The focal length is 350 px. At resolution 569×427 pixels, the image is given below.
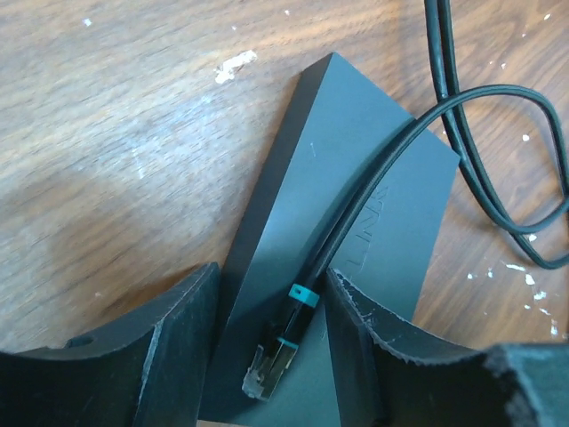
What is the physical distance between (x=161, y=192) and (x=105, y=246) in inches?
1.15

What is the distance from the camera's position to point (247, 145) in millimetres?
158

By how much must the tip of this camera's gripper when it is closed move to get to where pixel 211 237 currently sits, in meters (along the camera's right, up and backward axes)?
(-0.026, 0.015, -0.003)

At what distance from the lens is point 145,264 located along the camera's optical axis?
138 mm

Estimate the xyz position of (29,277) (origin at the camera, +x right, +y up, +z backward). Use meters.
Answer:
(-0.091, -0.021, -0.119)

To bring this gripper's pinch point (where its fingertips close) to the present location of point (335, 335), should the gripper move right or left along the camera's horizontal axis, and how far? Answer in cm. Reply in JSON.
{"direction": "right", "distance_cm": 2.3}

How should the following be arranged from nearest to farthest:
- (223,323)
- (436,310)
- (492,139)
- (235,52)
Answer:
(223,323) → (235,52) → (436,310) → (492,139)

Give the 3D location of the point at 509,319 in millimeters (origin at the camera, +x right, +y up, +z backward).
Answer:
(180, -85, -281)

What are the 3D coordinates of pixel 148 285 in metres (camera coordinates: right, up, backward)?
(-0.057, -0.028, -0.139)

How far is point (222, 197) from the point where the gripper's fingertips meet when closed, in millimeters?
39

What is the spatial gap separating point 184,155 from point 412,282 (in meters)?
0.126

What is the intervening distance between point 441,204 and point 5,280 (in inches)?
7.55

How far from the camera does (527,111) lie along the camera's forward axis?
28.2cm

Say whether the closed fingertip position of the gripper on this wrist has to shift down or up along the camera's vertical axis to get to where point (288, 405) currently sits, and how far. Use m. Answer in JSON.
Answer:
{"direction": "down", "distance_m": 0.055}

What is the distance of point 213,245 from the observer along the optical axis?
0.499ft

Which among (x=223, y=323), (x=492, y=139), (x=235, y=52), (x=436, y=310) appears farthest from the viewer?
(x=492, y=139)

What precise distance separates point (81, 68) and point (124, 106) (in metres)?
0.018

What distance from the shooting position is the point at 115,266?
13.2 cm

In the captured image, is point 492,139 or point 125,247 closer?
point 125,247

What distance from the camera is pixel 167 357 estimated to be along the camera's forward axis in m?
0.084

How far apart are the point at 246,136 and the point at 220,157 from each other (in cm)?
1.6

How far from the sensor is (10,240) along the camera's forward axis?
0.116 m

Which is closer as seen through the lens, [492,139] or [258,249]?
[258,249]

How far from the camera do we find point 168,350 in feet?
0.278

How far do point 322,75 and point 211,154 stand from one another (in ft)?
0.194

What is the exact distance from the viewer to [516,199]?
0.278 m

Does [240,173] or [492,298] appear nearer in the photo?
[240,173]
